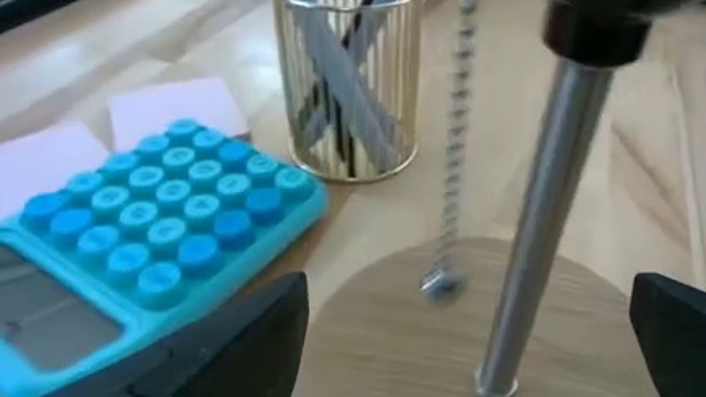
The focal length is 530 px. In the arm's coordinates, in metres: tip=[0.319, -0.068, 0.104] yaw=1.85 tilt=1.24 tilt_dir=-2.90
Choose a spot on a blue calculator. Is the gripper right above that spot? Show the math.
Blue calculator: pixel (95, 248)
Where the gripper would land: below the image
Gap right in the image ≈ -0.138 m
Gap up in the image ≈ 0.082 m
Image right, in the arm's axes = (cos(yaw), sin(yaw)) = (cos(1.85), sin(1.85)) = (-0.276, 0.961)
Image up, in the arm's axes = (-sin(yaw), cos(yaw)) = (-0.961, -0.276)
Move = gap right * image right + gap up * image up = -0.138 * (-0.276, 0.961) + 0.082 * (-0.961, -0.276) = (-0.041, -0.155) m
Goal = tip + move = (0.319, -0.068) + (-0.041, -0.155) = (0.278, -0.223) m
Length of the move = sqrt((-0.041)^2 + (-0.155)^2) = 0.160 m
Lined up (within 0.02 m)? 0.160 >= 0.02, so no
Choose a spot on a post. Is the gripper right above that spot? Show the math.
Post: pixel (550, 213)
Where the gripper would land: below the image
Gap right in the image ≈ 0.024 m
Gap up in the image ≈ 0.034 m
Image right, in the arm's axes = (cos(yaw), sin(yaw)) = (cos(1.85), sin(1.85)) = (-0.276, 0.961)
Image up, in the arm's axes = (-sin(yaw), cos(yaw)) = (-0.961, -0.276)
Move = gap right * image right + gap up * image up = 0.024 * (-0.276, 0.961) + 0.034 * (-0.961, -0.276) = (-0.039, 0.014) m
Goal = tip + move = (0.319, -0.068) + (-0.039, 0.014) = (0.280, -0.054) m
Length of the move = sqrt((-0.039)^2 + 0.014^2) = 0.041 m
Lined up (within 0.02 m)? 0.041 >= 0.02, so no
